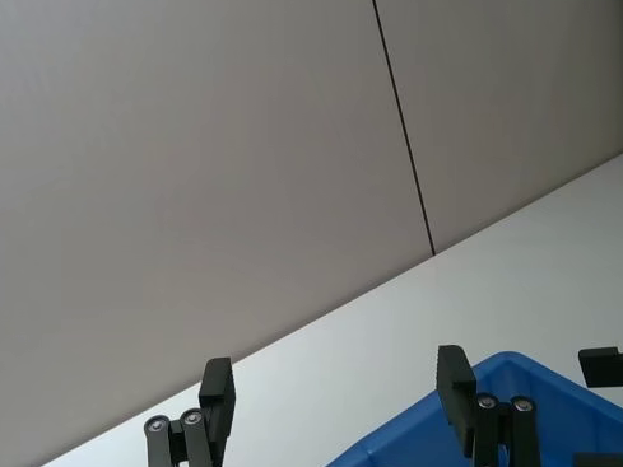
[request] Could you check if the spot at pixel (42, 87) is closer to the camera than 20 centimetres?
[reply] no
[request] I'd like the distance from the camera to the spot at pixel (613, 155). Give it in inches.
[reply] 30.0 inches
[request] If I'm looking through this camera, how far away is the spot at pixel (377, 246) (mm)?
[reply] 607 millimetres
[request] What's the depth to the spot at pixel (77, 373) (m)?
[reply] 0.473 metres
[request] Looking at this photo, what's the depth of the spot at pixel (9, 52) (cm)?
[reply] 40.5 centimetres
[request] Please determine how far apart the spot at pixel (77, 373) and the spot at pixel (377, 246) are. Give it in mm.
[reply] 346 millimetres
